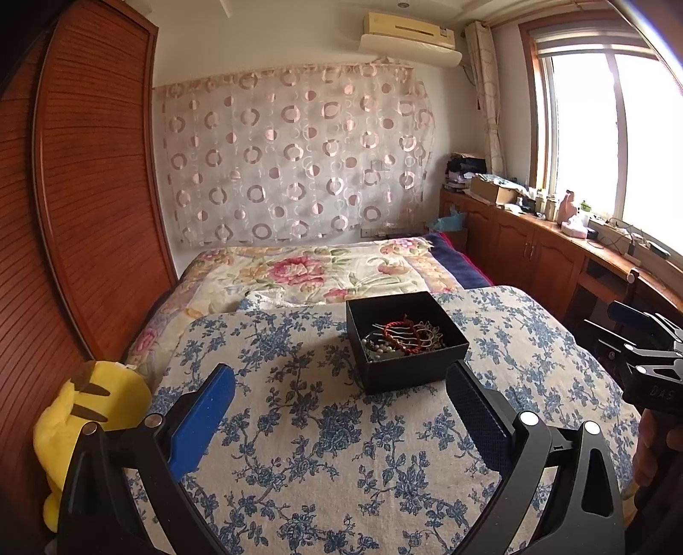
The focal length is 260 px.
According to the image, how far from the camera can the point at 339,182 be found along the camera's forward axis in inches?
79.73

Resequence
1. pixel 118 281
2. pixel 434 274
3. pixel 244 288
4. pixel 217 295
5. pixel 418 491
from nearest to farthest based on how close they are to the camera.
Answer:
pixel 418 491, pixel 118 281, pixel 217 295, pixel 244 288, pixel 434 274

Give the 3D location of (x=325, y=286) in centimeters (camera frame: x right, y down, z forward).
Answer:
(-6.8, -1.9, 111.4)

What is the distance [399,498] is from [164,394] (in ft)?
1.030

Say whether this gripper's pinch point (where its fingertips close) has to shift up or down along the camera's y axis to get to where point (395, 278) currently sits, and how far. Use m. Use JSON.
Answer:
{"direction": "up", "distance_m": 0.091}

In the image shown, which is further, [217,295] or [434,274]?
[434,274]

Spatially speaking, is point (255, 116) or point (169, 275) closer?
point (169, 275)

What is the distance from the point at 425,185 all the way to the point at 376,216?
21.35 inches

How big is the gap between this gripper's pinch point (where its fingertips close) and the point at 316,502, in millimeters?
166

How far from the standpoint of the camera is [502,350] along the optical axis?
340 mm

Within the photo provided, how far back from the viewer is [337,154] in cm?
190.9

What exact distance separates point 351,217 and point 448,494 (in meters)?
2.174

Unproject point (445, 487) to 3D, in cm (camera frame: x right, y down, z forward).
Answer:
(9.9, 18.7, 18.3)

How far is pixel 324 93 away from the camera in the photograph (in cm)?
163.7

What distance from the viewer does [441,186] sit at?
2170 millimetres

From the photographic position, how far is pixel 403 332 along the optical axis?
1.168 feet

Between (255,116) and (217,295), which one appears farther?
(255,116)

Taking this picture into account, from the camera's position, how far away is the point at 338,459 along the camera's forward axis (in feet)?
0.730

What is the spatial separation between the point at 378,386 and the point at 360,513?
148 millimetres

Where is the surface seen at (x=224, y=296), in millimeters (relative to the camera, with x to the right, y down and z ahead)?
(-482, 22, 1016)

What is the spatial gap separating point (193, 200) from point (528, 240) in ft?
8.128

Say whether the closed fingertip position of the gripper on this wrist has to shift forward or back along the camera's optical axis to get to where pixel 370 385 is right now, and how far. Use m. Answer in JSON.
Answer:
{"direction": "forward", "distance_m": 0.153}

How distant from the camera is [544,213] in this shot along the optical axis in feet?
4.513

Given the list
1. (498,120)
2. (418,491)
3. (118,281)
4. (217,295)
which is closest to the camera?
(418,491)

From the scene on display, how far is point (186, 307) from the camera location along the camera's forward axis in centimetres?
85.5

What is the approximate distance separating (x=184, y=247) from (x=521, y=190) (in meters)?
2.763

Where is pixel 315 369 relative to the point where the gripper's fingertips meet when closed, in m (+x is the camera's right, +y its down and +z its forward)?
(-0.034, 0.069, 0.205)
